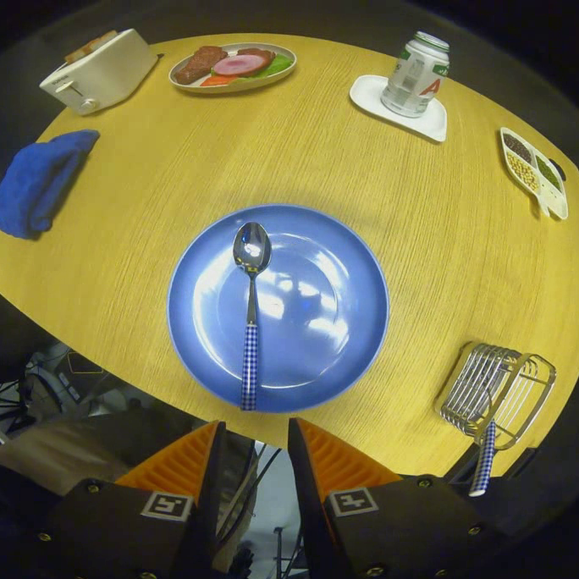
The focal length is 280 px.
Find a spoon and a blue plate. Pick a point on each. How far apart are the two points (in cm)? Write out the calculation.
Spoon: pixel (250, 317), depth ≈ 25.1 cm
Blue plate: pixel (327, 330), depth ≈ 25.3 cm
Difference across the image ≈ 7.2 cm
Depth difference = 25.3 - 25.1 = 0.2 cm
Straight-line distance = √(difference across the image² + depth difference²) = √(7.2² + 0.2²) = 7.2 cm
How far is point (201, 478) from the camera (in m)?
0.086
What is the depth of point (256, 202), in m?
0.261
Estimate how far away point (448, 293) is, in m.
0.242
